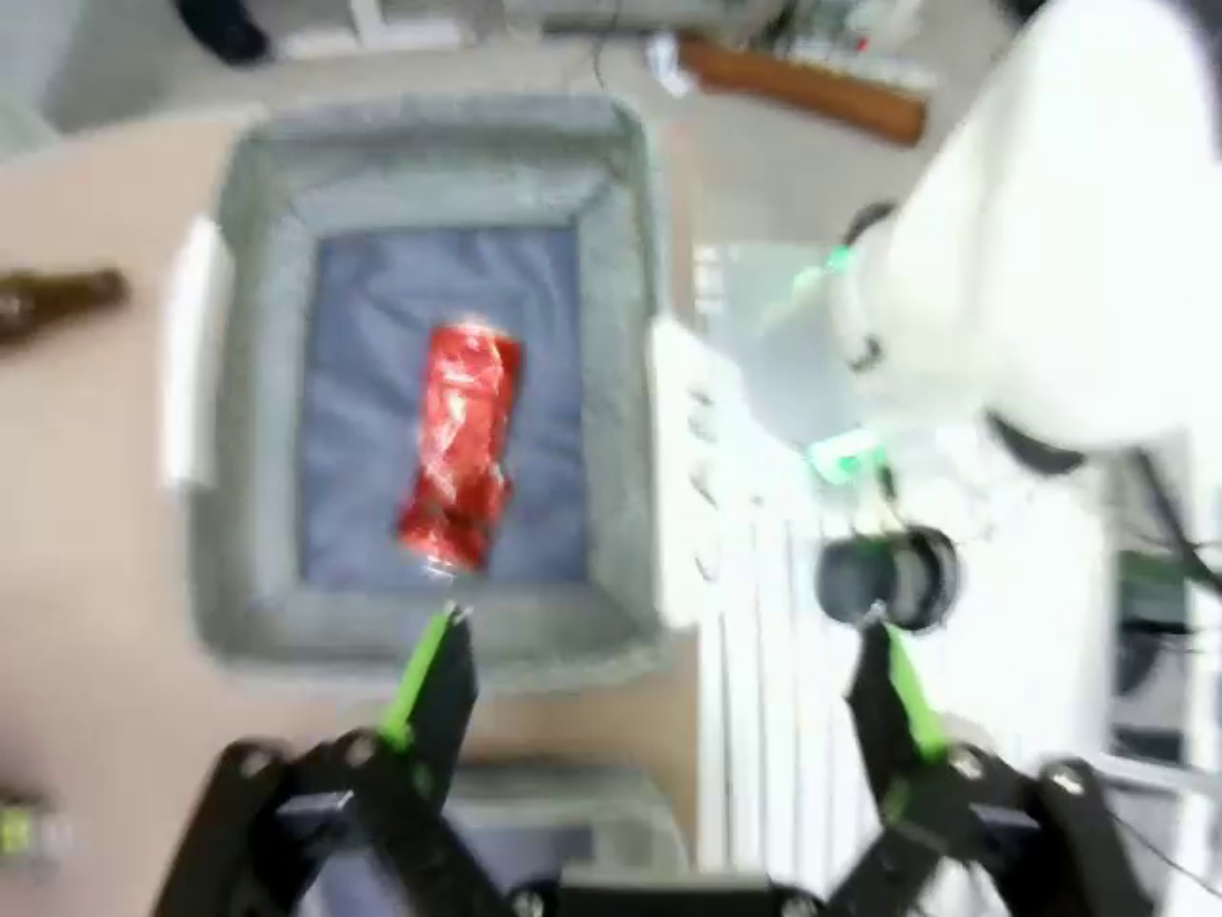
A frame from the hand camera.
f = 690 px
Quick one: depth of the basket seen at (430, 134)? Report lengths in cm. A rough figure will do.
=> 33 cm.
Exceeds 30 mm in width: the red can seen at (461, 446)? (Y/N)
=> Y.
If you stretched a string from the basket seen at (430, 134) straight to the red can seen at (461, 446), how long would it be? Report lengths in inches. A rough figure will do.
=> 7 in.
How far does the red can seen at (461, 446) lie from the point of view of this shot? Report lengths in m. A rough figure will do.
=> 0.34 m.
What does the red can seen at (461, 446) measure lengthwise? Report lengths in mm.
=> 125 mm.
